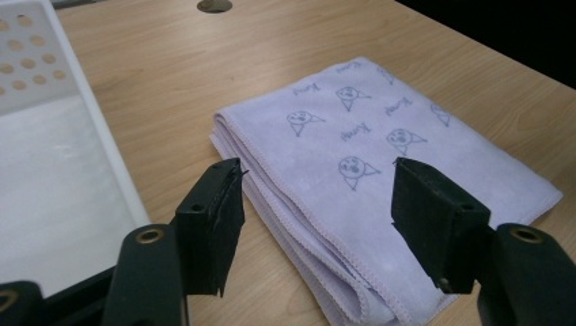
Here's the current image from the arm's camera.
- Camera-to-surface at 23,150 range?
(A) 23cm
(B) 12cm
- A
- depth check: the surface at 325,200 vs the surface at 376,42, which is farther
(A) the surface at 376,42
(B) the surface at 325,200
- A
- Camera distance of the surface at 106,253?
(A) 9cm
(B) 38cm
(C) 18cm
(D) 79cm
- C
- What's the camera's distance to the surface at 324,48?
(A) 88cm
(B) 35cm
(C) 56cm
(D) 138cm
- B
- Could you estimate how far the surface at 347,197 is from the camera?
(A) 10cm
(B) 5cm
(C) 19cm
(D) 36cm
- C
- Depth to the surface at 137,67, please.
(A) 60cm
(B) 117cm
(C) 229cm
(D) 31cm
- D
- Compute the norm of the vector from the surface at 347,197 to the surface at 324,48.
(A) 226cm
(B) 105cm
(C) 23cm
(D) 49cm
- C
